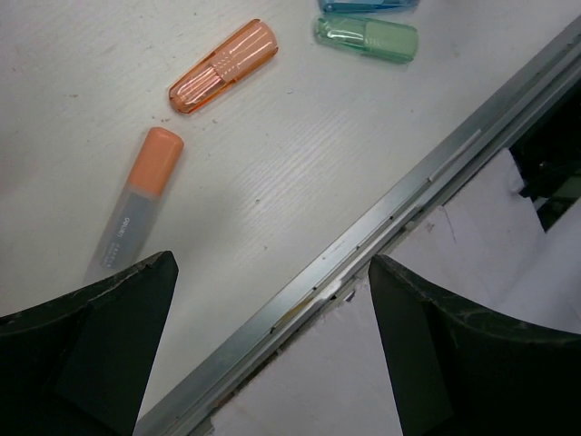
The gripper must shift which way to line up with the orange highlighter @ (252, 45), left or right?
left
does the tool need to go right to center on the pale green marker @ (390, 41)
yep
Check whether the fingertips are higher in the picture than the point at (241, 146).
nope
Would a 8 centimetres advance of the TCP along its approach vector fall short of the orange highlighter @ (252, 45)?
yep
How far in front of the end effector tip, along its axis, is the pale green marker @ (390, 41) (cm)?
20.0
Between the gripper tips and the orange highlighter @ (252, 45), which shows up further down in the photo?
the gripper tips
